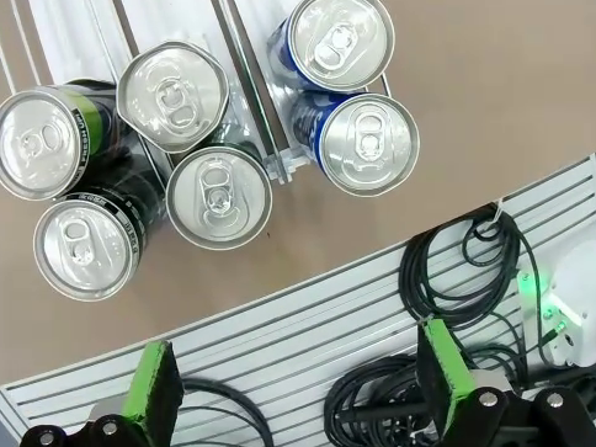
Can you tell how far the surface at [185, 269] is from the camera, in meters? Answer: 0.368
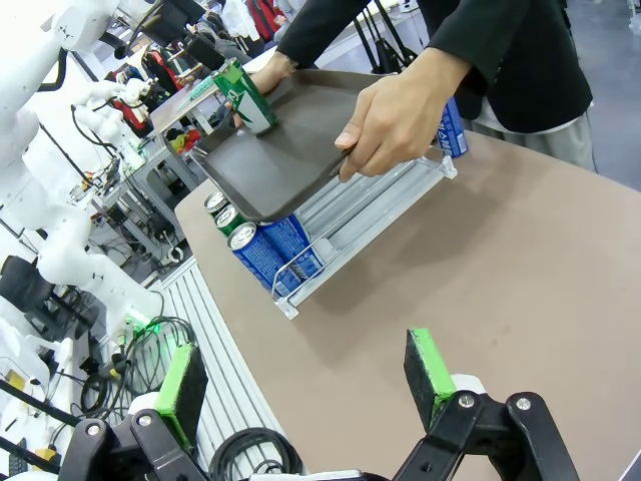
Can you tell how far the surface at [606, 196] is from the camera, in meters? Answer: 0.420
